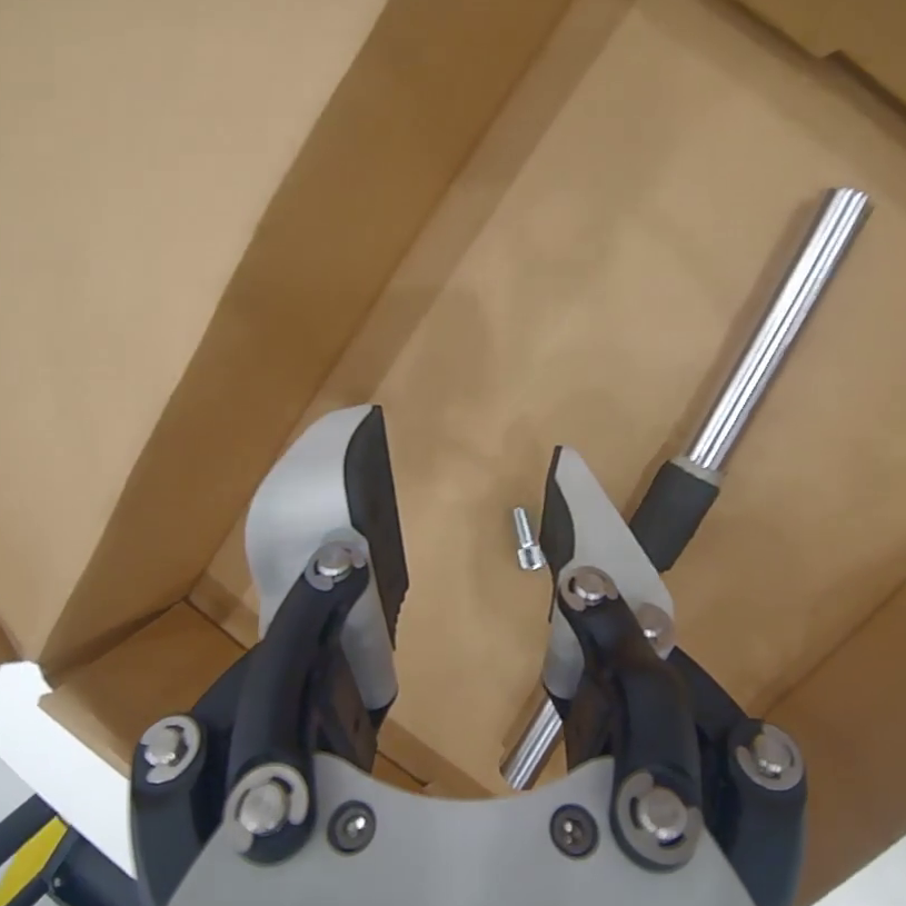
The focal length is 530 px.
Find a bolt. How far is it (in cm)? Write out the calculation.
Pixel: (524, 541)
Edge pixels: (518, 507), (534, 571)
Size in pixels = sqrt((534 - 518)**2 + (571 - 507)**2) = 66 px
Real size ~ 2.4 cm
Distance from the camera = focal length * real size / size in pixels = 530 * 2.4 / 66 = 19.3 cm
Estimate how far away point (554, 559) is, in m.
0.114
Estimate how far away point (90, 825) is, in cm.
26.1
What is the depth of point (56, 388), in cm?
15.2
